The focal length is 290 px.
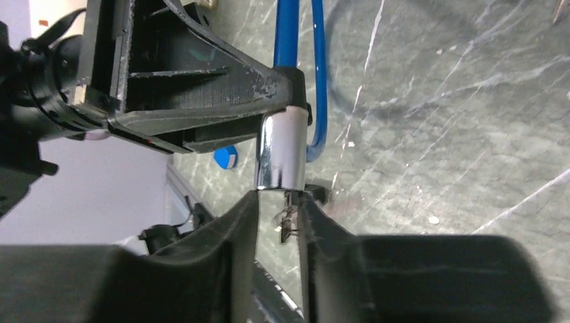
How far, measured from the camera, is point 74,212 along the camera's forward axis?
678mm

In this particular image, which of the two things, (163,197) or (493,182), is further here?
(163,197)

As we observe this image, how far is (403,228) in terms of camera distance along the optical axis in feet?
0.932

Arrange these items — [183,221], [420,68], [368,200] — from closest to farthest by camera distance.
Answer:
[420,68] → [368,200] → [183,221]

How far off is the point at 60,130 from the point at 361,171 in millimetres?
263

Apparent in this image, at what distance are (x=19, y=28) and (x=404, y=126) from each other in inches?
25.47

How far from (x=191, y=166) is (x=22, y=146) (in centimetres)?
46.6

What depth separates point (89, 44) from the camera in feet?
0.472

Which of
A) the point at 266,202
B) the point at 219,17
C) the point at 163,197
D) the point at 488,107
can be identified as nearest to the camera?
the point at 488,107

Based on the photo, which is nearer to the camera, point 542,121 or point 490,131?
point 542,121

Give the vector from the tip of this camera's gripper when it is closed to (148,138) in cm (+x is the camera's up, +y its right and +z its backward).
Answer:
(3.0, -7.1, -0.7)

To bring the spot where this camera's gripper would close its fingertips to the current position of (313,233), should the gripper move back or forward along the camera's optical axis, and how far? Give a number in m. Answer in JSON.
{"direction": "back", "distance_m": 0.062}

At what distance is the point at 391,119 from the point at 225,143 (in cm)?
17.7

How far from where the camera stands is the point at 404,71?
268mm

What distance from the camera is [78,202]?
67.5 centimetres

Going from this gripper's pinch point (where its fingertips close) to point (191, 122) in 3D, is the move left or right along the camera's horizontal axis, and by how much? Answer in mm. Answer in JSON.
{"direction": "left", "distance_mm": 41}

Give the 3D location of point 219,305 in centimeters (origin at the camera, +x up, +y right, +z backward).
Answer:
(-3.4, -1.7, -6.9)

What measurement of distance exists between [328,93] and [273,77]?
218mm

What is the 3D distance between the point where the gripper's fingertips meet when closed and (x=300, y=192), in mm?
17

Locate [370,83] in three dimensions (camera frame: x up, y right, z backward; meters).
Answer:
(0.078, 0.081, -0.297)

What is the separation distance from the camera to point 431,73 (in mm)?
251

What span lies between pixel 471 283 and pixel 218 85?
0.432 ft

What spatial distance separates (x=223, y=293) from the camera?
7.2 centimetres

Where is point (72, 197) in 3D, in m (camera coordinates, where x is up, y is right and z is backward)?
(-0.086, -0.499, -0.663)

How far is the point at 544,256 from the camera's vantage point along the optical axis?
0.204m

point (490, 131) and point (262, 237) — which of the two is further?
point (262, 237)

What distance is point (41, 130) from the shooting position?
7.51 inches
